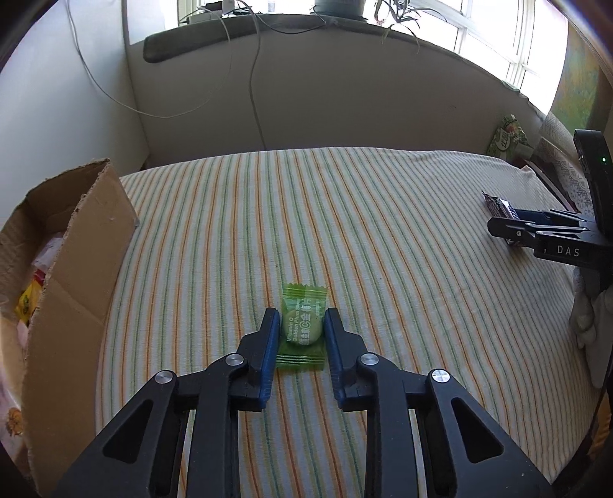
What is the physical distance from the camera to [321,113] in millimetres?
498

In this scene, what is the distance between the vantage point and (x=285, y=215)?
170 mm

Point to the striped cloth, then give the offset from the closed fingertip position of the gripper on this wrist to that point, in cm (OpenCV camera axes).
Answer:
(364, 214), offset (4.8, -6.6, 4.5)

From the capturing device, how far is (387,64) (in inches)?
15.93

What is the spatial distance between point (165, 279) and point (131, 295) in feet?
0.09

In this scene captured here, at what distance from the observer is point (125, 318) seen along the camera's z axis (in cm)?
11.4

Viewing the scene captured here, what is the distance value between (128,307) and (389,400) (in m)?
0.15

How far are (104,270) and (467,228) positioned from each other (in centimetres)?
28.9

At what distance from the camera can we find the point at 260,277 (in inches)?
5.46

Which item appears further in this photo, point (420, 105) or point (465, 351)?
point (420, 105)

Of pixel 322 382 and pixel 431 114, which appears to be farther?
pixel 431 114

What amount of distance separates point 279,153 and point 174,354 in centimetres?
20.3

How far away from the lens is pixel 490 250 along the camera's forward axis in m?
0.16

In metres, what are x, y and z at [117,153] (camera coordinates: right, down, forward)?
(-0.375, -0.205, 0.336)

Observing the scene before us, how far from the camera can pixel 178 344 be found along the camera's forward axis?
0.11 meters

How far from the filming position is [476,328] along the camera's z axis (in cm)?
12.0

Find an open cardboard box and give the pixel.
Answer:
(77, 244)

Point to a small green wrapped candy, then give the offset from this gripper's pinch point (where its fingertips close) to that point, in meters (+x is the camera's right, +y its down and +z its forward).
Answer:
(302, 329), offset (0.000, 0.002, -0.020)

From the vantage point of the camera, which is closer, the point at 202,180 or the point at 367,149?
the point at 202,180

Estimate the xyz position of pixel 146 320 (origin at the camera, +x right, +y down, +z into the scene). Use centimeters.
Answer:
(-9.3, 3.9, 11.5)
